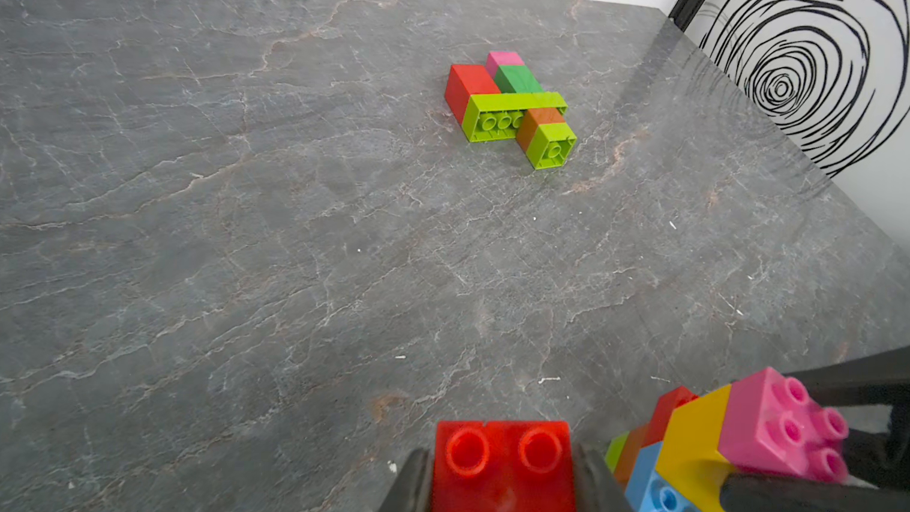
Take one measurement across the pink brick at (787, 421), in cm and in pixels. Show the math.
Physical size ≈ 3.4 cm
Edges: (780, 474), (794, 378)
Size in the image = √((794 - 780)² + (474 - 378)²) = 97 px
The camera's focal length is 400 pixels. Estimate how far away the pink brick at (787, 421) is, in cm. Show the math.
Distance from the camera = focal length × physical size / size in the image = 400 × 3.4 / 97 = 14.0 cm
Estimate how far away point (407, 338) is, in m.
0.24
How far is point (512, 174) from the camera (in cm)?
34.6
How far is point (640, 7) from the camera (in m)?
0.68
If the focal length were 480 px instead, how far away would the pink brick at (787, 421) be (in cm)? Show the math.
Distance from the camera = focal length × physical size / size in the image = 480 × 3.4 / 97 = 16.8 cm
